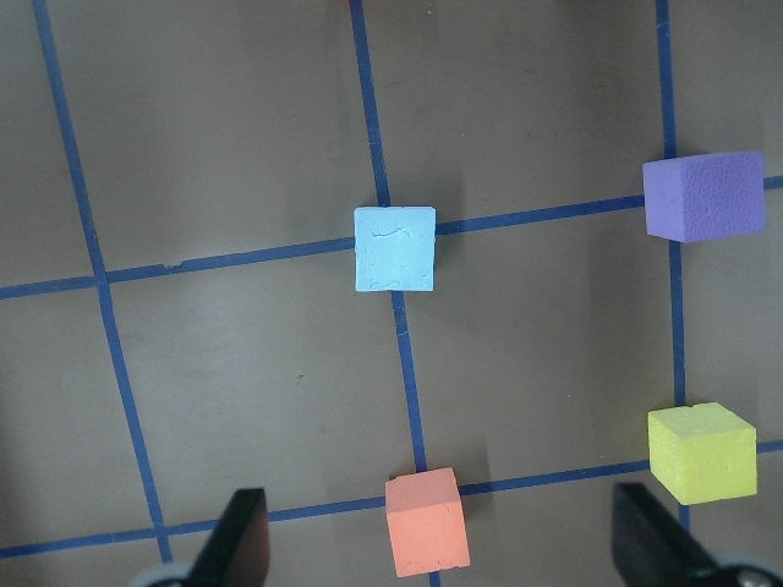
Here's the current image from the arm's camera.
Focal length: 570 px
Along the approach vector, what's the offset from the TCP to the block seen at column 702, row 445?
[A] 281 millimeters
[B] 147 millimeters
A
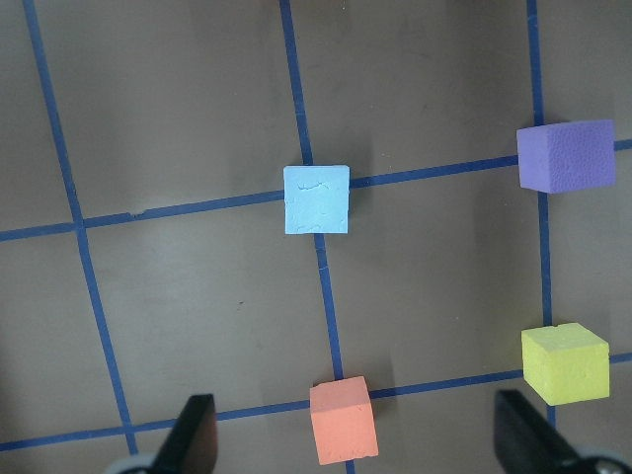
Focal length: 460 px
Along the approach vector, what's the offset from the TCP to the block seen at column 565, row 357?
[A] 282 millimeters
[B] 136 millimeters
A
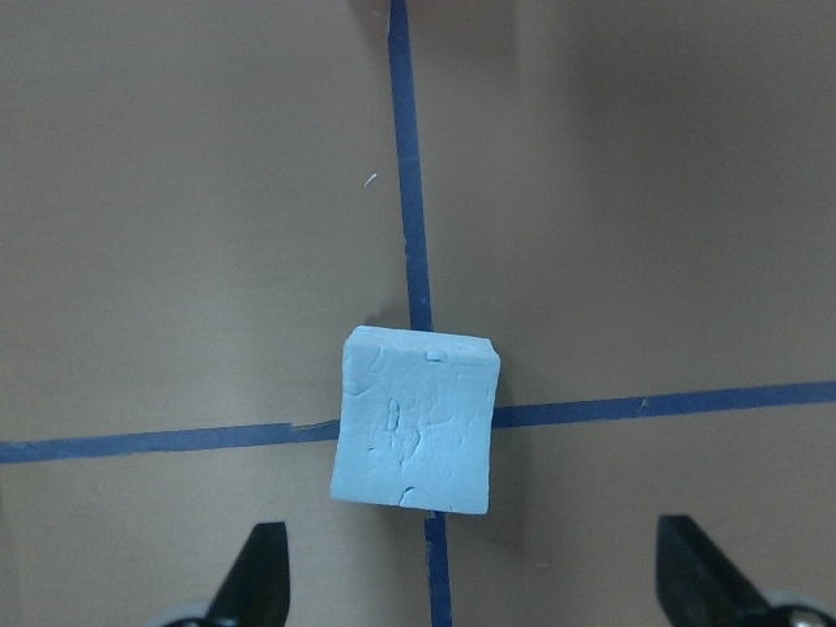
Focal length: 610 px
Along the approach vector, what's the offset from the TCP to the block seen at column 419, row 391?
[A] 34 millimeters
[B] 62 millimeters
B
